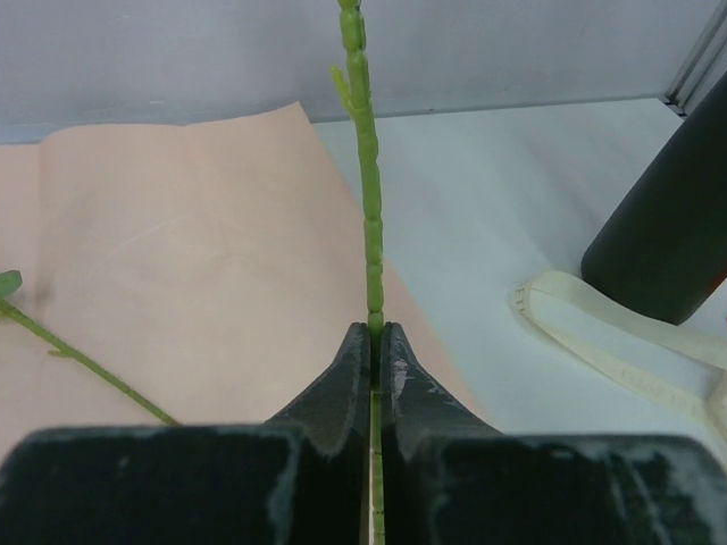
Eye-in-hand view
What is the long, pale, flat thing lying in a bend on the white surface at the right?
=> a cream ribbon or strap
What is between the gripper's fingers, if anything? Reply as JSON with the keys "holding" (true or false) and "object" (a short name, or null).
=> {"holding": true, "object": "green stem"}
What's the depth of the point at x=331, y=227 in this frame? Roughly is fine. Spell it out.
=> forty-four centimetres
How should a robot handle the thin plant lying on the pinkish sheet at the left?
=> Grip it gently so it isn't crushed.
